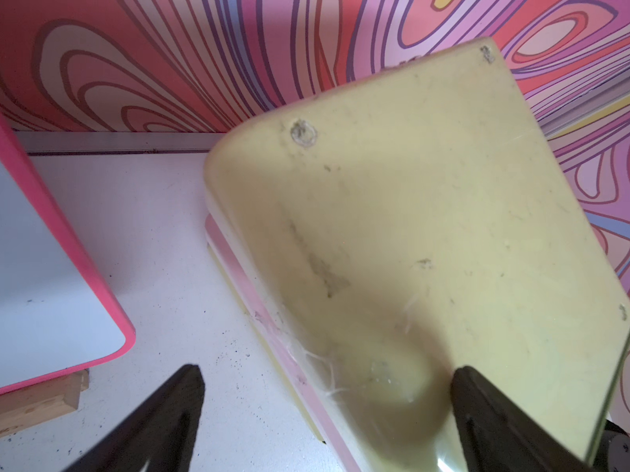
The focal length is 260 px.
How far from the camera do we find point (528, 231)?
0.133 metres

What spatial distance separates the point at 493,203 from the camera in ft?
0.414

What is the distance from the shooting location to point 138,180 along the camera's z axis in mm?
286

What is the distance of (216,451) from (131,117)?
1.067 feet

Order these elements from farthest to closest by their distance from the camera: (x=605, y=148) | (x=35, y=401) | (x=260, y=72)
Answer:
1. (x=605, y=148)
2. (x=260, y=72)
3. (x=35, y=401)

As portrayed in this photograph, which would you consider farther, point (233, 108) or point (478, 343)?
point (233, 108)

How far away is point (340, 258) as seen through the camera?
92 millimetres

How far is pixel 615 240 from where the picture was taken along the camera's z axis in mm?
473

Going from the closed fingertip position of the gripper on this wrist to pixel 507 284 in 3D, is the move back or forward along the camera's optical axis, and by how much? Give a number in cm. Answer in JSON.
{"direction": "forward", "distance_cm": 2.3}

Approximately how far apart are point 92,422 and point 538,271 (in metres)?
0.344

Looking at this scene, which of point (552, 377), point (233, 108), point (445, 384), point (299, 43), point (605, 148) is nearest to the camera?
point (445, 384)

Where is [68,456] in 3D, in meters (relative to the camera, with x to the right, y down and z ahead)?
(-0.195, 0.165, 0.227)

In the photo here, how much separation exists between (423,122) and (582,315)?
5.40 inches

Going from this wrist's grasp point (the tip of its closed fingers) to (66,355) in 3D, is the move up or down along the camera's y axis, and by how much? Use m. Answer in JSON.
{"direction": "down", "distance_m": 0.024}

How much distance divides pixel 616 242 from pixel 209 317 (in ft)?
2.368

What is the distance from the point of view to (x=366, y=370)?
86 millimetres

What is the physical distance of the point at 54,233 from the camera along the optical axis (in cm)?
12.6

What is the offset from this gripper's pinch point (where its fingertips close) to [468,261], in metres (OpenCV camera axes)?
(0.061, -0.038, 0.017)

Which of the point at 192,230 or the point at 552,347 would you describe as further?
the point at 192,230

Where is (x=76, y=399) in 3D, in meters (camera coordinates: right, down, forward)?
(-0.167, 0.108, 0.199)

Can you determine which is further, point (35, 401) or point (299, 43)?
point (299, 43)

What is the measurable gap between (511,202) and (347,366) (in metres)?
0.118

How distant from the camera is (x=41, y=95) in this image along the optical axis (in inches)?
9.70

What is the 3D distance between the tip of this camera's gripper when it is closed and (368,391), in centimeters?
1.5

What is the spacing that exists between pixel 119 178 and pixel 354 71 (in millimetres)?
274

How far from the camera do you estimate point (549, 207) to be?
145mm

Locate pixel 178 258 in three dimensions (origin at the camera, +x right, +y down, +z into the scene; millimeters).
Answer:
(-138, 22, 281)
